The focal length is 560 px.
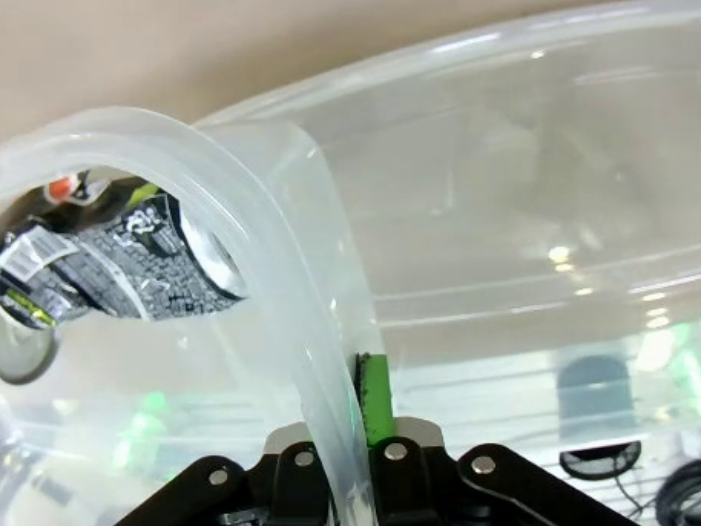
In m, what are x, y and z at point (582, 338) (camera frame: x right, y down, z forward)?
(0.156, 0.050, 0.350)

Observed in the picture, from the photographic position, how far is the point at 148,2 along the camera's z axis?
299 millimetres

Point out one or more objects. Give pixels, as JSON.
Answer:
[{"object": "black-and-silver can", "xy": [109, 247]}]

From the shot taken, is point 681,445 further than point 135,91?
Yes

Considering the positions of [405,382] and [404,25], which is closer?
[404,25]

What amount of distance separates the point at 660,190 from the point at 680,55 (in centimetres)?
8.0

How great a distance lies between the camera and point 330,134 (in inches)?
12.59

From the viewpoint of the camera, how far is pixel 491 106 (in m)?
0.289

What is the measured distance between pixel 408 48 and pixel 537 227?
0.128 m

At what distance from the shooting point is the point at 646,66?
0.255 m

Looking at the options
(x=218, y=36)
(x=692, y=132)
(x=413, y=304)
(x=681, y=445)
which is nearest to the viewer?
(x=692, y=132)

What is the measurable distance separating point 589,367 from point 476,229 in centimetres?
13.4

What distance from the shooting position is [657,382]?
0.356m

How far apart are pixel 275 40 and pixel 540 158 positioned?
164 millimetres

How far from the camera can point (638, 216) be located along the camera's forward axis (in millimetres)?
299

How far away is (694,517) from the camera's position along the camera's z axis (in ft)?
1.908

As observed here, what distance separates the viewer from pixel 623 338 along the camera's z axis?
0.343m

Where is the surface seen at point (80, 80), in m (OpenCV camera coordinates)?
(-0.184, -0.126, 0.336)
